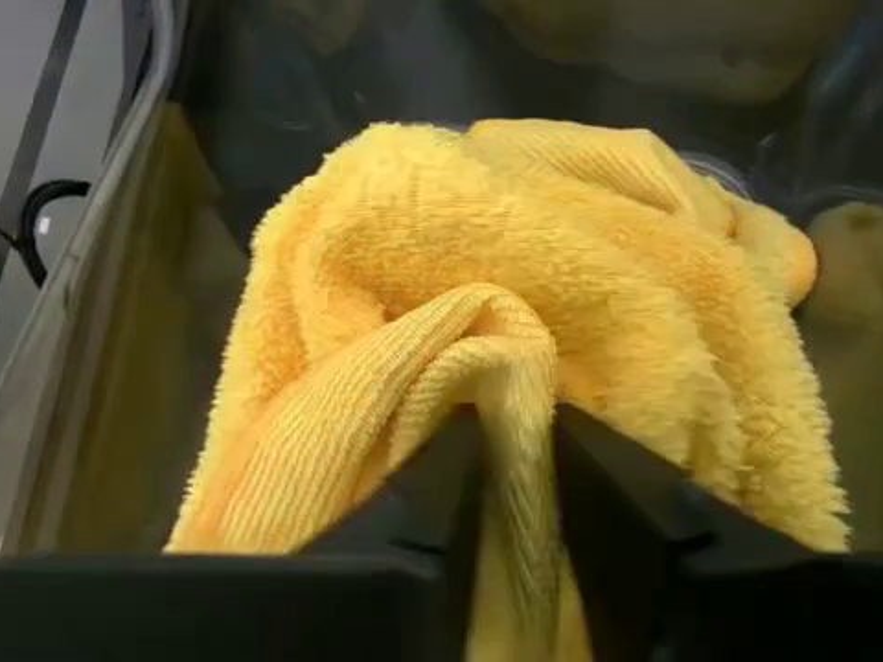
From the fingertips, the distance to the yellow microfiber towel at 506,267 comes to 0.032 meters.
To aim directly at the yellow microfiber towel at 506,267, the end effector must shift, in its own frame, up.
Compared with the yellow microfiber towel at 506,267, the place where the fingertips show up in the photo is lower.
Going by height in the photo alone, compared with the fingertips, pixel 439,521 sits lower.
